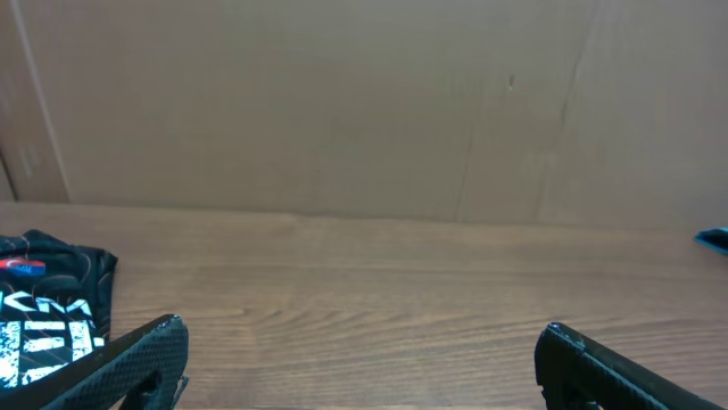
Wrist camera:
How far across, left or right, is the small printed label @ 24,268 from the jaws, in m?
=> left by 0.305
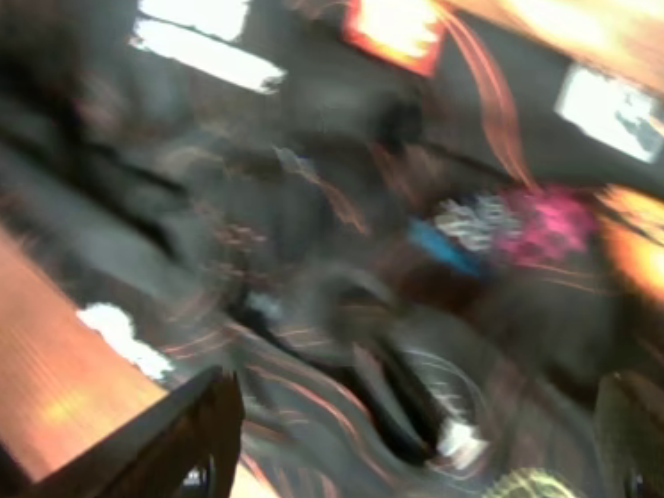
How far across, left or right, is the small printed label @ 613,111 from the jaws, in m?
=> right by 0.056
